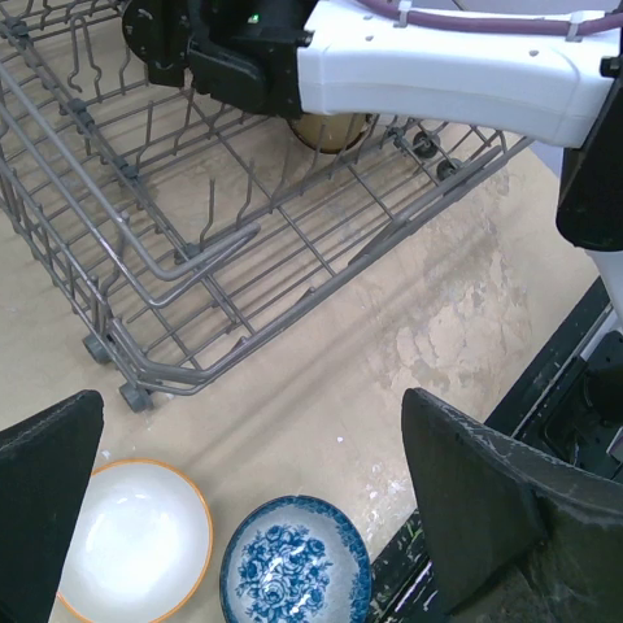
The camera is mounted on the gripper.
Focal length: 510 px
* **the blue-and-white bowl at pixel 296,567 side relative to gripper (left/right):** Right
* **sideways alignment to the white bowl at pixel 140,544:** 99 mm left
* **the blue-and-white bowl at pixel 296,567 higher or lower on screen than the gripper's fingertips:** Lower
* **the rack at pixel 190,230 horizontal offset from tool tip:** 79 mm left
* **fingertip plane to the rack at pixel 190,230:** 325 mm
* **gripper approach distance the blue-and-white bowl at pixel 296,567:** 46 mm
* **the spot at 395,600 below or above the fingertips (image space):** Below
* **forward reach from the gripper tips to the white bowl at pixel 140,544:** 51 mm
